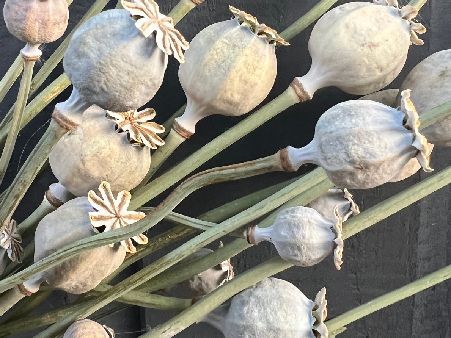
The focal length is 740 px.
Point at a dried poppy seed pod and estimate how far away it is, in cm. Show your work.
Location: (363, 143)
Edges: (282, 155), (423, 136)
Size in the image = √((423 - 282)² + (155 - 136)²) = 142 px
Actual size ≈ 5.7 cm
Depth = focal length × actual size / size in the image = 740 × 5.7 / 142 = 29.7 cm
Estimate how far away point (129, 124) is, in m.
0.34
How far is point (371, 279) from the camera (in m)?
0.48
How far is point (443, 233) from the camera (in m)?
0.47
